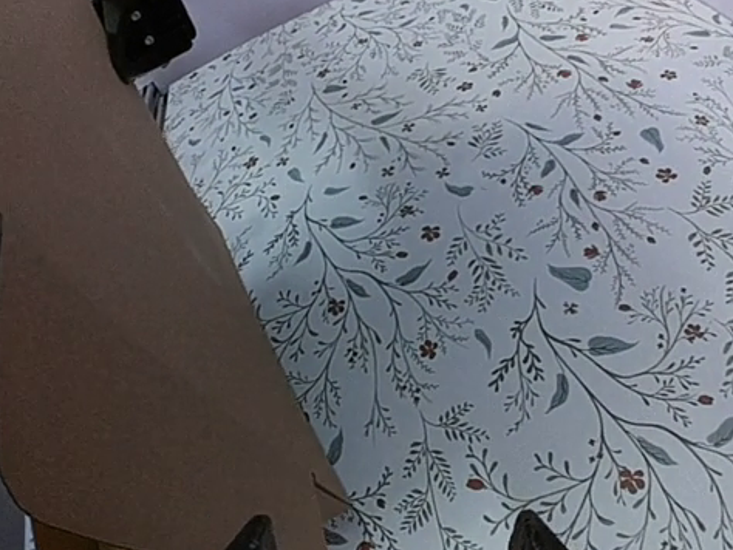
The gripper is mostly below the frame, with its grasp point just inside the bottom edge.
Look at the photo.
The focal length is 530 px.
1. How far left or right should I steer the arm to line up with the sheet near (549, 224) in inches? Return JSON. Use signs: + is right.
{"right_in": 5}
2. how far forward must the claw go to be level with the sheet
Report lengths in inches. Return JSON.
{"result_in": 12}
